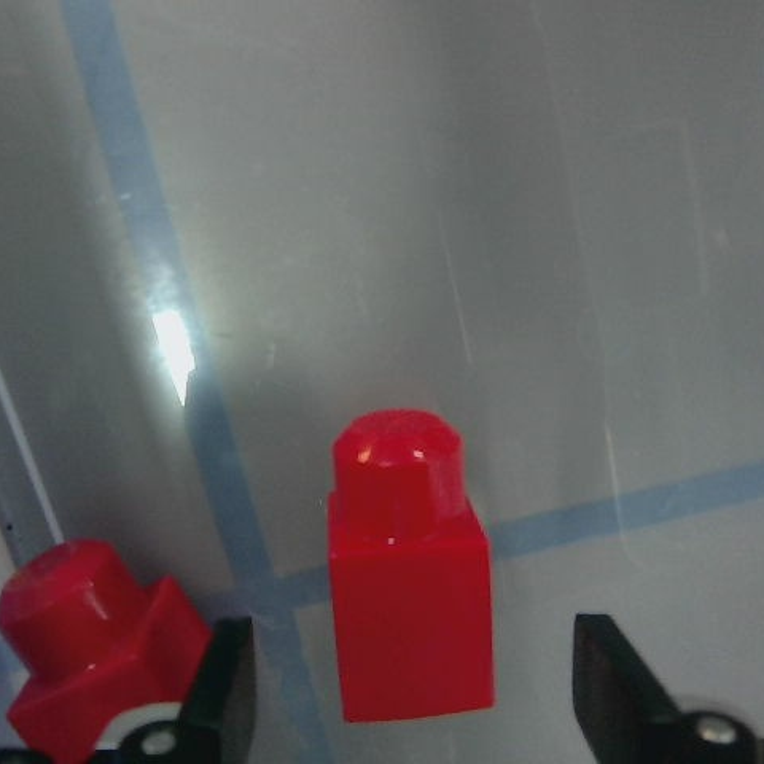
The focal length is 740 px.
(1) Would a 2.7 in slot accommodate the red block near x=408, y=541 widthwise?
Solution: Yes
